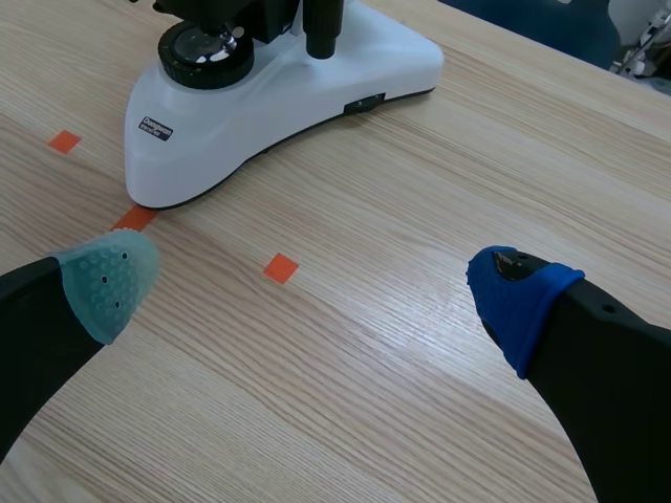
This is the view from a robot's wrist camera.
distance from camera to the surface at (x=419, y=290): 303 millimetres
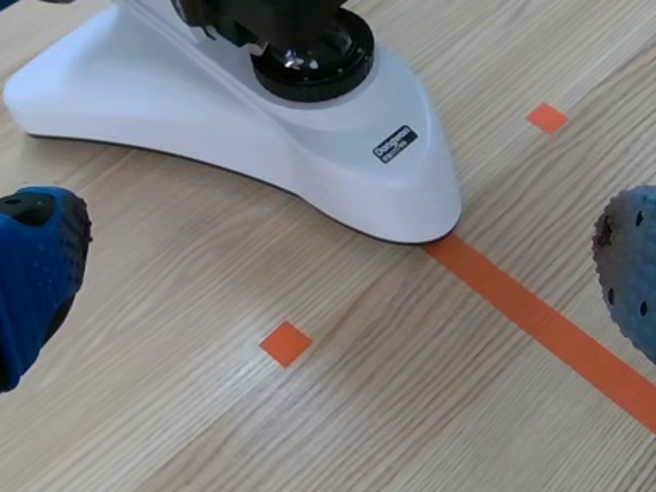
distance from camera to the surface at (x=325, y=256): 354 millimetres
